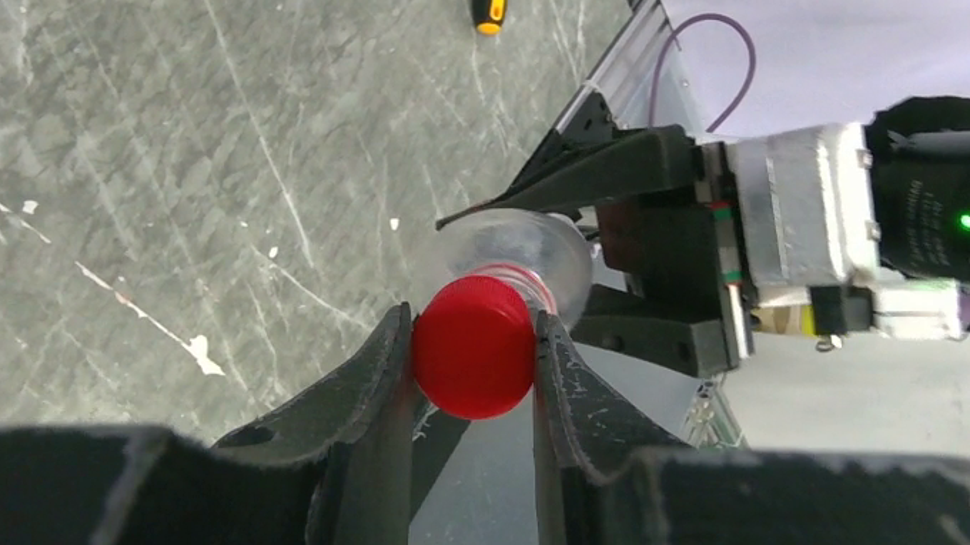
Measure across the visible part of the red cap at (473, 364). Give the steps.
Actual span ≈ 3.1 cm
Opposite edges: (473, 276), (473, 418)
Apparent span = 418 − 276 = 142 px
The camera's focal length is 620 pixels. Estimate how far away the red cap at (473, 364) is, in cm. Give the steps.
Depth = focal length × actual span ÷ apparent span = 620 × 3.1 ÷ 142 = 13.5 cm
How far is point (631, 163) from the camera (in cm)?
22.5
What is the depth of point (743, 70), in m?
0.812
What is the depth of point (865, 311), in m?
0.167
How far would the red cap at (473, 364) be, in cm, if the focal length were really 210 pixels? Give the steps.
Depth = focal length × actual span ÷ apparent span = 210 × 3.1 ÷ 142 = 4.6 cm
